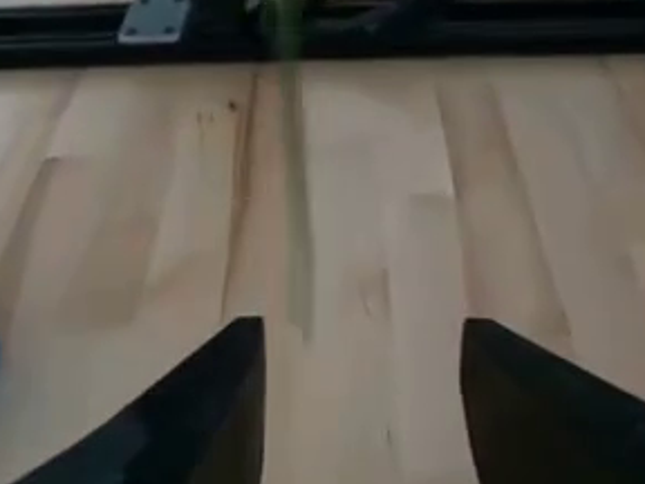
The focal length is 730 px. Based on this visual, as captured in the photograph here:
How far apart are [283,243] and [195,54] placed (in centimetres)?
22.3

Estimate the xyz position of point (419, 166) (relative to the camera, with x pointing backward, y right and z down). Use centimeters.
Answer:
(-48.7, 6.5, -5.0)

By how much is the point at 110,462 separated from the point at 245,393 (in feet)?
0.069

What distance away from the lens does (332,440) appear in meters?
0.343

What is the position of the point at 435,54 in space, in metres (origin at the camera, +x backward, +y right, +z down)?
(-0.586, 0.091, -0.151)

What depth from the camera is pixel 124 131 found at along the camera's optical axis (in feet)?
1.728

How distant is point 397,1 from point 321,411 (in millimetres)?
385

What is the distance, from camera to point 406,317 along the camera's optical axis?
0.394 m

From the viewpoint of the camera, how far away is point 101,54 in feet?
1.915

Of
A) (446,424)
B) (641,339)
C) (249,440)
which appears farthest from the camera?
(641,339)

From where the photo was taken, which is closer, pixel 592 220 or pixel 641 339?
pixel 641 339

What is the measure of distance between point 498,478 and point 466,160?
1.354 ft

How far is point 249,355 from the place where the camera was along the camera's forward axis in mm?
91

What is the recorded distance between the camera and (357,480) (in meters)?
0.328

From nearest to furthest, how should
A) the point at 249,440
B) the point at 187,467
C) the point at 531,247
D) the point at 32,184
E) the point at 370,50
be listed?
the point at 187,467, the point at 249,440, the point at 531,247, the point at 32,184, the point at 370,50

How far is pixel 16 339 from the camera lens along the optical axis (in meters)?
0.390

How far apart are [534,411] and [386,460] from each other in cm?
26.5

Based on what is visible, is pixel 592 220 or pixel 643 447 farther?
pixel 592 220

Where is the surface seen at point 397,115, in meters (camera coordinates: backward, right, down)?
(-0.531, 0.054, -0.093)

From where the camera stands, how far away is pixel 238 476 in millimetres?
80

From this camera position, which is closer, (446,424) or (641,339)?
(446,424)

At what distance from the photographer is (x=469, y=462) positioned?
33.3cm
